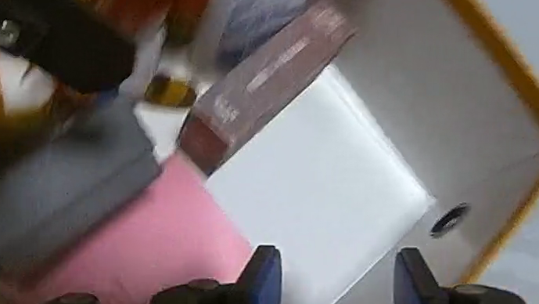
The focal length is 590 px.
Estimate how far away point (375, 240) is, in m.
0.32
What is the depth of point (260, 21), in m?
0.26
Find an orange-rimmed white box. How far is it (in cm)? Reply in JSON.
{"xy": [456, 38], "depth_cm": 25.8}
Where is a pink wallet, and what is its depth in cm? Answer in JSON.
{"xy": [148, 244], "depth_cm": 24.0}
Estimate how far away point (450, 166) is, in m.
0.31
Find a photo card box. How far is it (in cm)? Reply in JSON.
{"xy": [266, 81], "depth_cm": 25.9}
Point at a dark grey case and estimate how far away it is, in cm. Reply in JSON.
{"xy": [62, 189], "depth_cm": 18.9}
